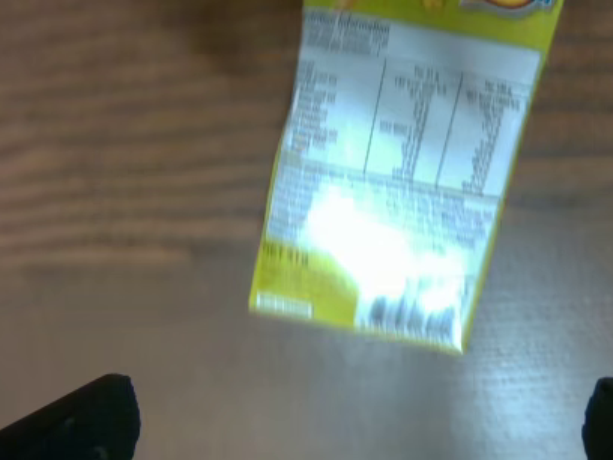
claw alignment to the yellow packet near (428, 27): 0.021 meters to the right / 0.063 meters up.
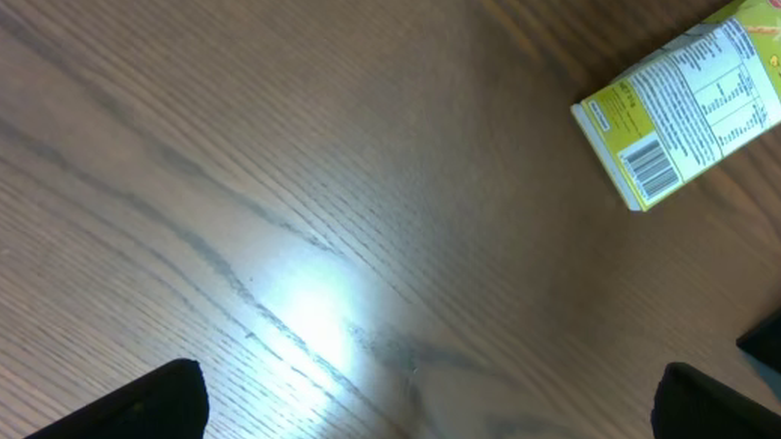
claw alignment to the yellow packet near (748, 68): 0.192 meters to the right / 0.024 meters up.
